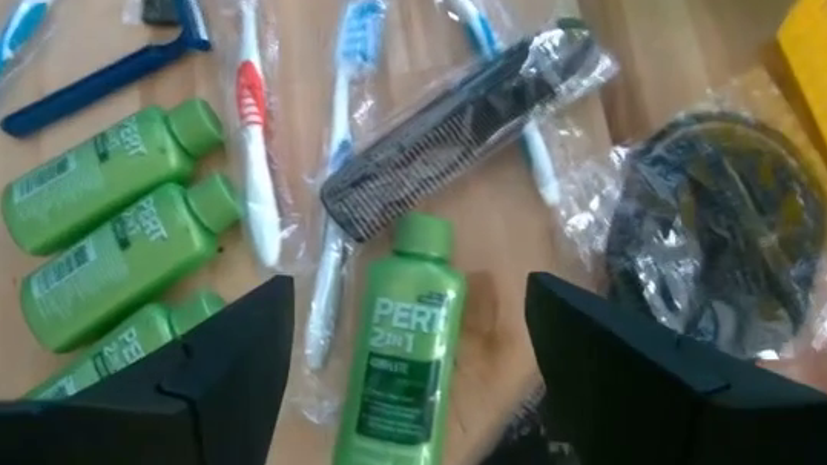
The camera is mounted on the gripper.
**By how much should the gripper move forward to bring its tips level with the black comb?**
Close to 4.0 inches.

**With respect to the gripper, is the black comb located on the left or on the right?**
I'd say right.

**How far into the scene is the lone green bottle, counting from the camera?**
6.7 inches, roughly.

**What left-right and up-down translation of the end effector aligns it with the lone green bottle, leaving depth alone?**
Move the gripper 0.0 inches left and 1.8 inches down.

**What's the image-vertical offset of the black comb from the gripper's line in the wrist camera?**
0.8 inches up in the tool frame.

